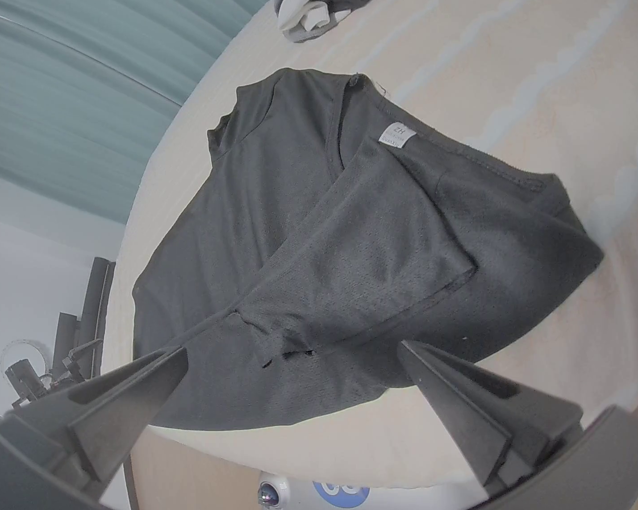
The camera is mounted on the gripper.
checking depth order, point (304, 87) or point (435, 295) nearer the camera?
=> point (435, 295)
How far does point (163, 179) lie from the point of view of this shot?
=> about 63.8cm
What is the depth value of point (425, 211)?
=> about 11.6cm
